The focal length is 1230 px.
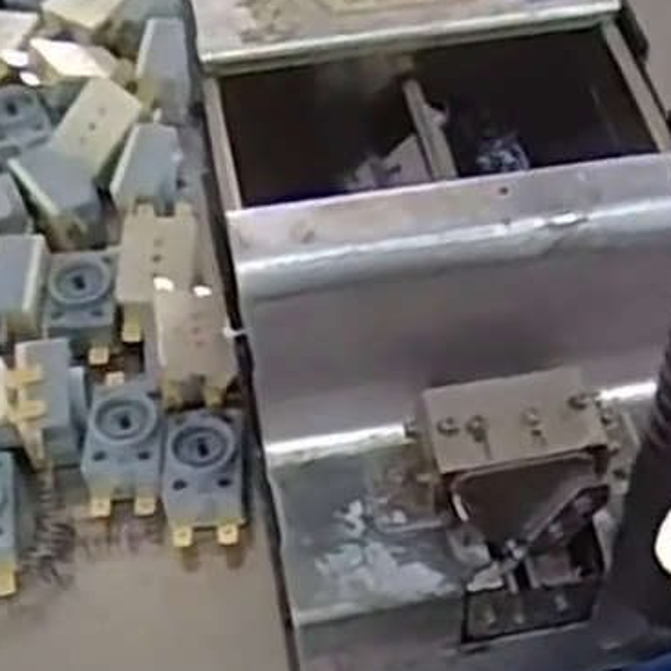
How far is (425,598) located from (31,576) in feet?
0.508

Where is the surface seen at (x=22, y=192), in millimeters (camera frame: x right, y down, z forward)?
(-120, -54, 485)

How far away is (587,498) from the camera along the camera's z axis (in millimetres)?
308

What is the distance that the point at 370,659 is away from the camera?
330 mm

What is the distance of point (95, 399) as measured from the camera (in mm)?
430

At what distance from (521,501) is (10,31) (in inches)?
13.71

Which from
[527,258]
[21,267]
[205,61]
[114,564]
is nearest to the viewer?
[527,258]

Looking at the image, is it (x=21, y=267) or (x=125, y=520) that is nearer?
(x=125, y=520)

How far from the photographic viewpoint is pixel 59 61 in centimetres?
52.0

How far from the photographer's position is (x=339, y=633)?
12.37 inches

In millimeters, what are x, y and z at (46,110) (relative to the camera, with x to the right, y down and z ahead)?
(-118, -92, 519)

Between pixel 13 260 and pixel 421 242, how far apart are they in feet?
0.709

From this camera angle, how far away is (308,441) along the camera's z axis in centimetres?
33.6

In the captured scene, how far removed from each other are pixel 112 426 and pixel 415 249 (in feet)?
0.532

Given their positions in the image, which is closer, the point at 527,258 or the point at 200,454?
the point at 527,258

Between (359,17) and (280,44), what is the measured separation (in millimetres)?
24

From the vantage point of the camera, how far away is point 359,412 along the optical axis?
34.0 centimetres

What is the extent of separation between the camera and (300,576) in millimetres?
310

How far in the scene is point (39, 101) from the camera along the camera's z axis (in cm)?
52.3

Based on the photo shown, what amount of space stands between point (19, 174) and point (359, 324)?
22.9 centimetres

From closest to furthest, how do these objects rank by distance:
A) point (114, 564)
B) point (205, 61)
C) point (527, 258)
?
point (527, 258) < point (205, 61) < point (114, 564)

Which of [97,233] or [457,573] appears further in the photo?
[97,233]

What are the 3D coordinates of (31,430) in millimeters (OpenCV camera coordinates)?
(-101, 32, 414)
